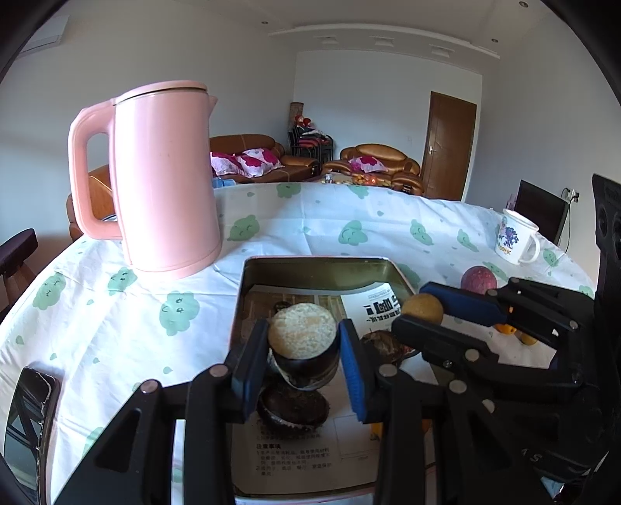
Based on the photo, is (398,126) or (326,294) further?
(398,126)

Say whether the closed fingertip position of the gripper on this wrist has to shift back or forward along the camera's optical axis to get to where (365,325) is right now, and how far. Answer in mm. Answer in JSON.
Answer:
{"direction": "forward", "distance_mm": 86}

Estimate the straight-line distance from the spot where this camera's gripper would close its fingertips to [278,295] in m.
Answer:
0.114

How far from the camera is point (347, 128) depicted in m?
3.790

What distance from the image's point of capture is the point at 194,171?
0.235 metres

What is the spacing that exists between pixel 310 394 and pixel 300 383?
20 mm

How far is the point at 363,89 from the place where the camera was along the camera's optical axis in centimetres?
330.6

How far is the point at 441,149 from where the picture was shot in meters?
3.298

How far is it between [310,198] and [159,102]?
293mm

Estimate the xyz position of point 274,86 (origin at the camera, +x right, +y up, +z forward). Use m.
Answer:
(-0.502, 3.119, 3.246)

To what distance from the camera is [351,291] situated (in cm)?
25.7

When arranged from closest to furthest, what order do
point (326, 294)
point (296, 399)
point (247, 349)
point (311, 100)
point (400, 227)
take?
point (247, 349)
point (296, 399)
point (326, 294)
point (400, 227)
point (311, 100)

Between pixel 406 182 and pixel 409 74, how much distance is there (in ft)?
7.269

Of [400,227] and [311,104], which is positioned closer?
[400,227]

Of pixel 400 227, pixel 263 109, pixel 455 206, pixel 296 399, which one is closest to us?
pixel 296 399

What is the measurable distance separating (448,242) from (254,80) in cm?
383.5

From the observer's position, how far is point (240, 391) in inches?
2.78

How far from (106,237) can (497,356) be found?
0.369 m

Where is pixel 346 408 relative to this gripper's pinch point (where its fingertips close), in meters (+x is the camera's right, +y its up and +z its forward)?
(0.030, -0.066, 0.014)

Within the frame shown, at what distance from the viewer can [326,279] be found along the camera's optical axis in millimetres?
248

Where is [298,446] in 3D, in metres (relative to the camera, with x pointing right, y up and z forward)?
(-0.003, -0.114, 0.118)

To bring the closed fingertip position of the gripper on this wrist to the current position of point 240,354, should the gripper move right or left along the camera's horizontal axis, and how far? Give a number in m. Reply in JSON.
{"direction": "left", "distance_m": 0.026}

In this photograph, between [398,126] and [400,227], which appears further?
[398,126]

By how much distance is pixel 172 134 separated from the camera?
191mm

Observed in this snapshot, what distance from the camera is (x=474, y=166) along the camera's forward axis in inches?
121.48

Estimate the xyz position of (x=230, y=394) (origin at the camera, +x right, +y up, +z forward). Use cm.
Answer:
(-2.5, -4.4, 7.0)

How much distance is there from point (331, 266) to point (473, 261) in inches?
11.86
